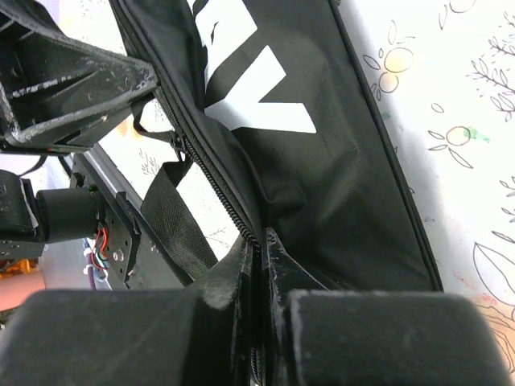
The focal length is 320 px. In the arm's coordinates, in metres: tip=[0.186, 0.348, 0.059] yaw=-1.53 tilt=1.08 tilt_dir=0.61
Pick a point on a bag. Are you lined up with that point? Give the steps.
Bag: at (263, 96)
Going straight down, the gripper lands at: (292, 231)
Error right in the picture ~ -0.025 m
Error up in the picture ~ 0.076 m
Picture right, in the arm's axes = (cos(yaw), sin(yaw)) = (cos(-1.53), sin(-1.53)) = (0.041, -0.999)
Picture up, in the arm's axes = (-sin(yaw), cos(yaw)) = (0.999, 0.041)
Move = error right * picture right + error up * picture up = -0.025 * (0.041, -0.999) + 0.076 * (0.999, 0.041) = (0.075, 0.028) m
Target = tip + move = (0.186, 0.348) + (0.075, 0.028) = (0.261, 0.376) m
Distance to move = sqrt(0.075**2 + 0.028**2) = 0.080 m
Lined up (within 0.02 m)? 0.080 >= 0.02, so no
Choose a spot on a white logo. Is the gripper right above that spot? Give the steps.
White logo: at (226, 24)
Going straight down, the gripper lands at: (292, 231)
Error right in the picture ~ -0.046 m
Error up in the picture ~ 0.123 m
Picture right, in the arm's axes = (cos(yaw), sin(yaw)) = (cos(-1.53), sin(-1.53)) = (0.041, -0.999)
Picture up, in the arm's axes = (-sin(yaw), cos(yaw)) = (0.999, 0.041)
Move = error right * picture right + error up * picture up = -0.046 * (0.041, -0.999) + 0.123 * (0.999, 0.041) = (0.121, 0.051) m
Target = tip + move = (0.186, 0.348) + (0.121, 0.051) = (0.307, 0.399) m
Distance to move = sqrt(0.121**2 + 0.051**2) = 0.131 m
Lined up (within 0.02 m)? 0.131 >= 0.02, so no
